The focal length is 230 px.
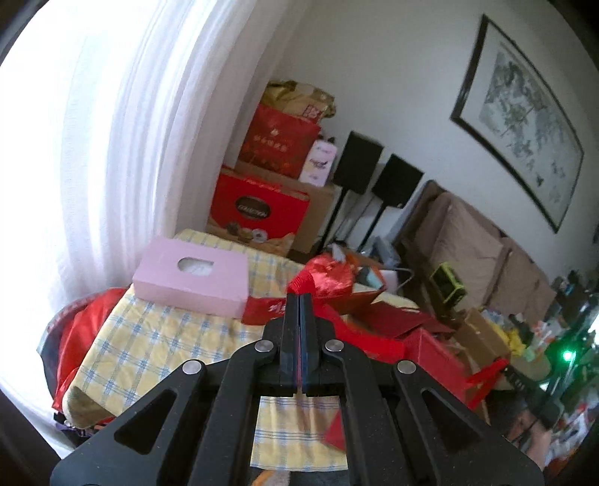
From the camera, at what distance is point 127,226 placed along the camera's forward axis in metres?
0.38

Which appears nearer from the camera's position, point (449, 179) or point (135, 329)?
point (135, 329)

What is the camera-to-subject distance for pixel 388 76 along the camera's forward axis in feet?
2.88

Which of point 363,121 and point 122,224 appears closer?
point 122,224

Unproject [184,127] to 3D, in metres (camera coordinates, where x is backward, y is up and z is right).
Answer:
(-0.358, 0.212, -0.212)

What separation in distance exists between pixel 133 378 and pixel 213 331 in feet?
0.44

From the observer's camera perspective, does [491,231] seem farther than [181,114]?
Yes

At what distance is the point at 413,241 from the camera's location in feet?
3.77

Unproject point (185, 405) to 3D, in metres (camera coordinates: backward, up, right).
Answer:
(-0.046, -0.046, -0.031)

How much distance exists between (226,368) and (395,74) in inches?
51.23

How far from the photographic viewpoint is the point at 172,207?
42.6 cm

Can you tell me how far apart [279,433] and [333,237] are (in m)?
1.14

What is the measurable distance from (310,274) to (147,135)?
379 mm

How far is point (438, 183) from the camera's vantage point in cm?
111.9

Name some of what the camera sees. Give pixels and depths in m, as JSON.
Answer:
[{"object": "checked cloth", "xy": [150, 337], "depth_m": 0.236}, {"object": "white curtain", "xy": [112, 150], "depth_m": 0.273}]

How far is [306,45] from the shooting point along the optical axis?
815 mm

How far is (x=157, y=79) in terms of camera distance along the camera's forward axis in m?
0.26

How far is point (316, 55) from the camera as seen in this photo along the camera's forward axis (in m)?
0.85
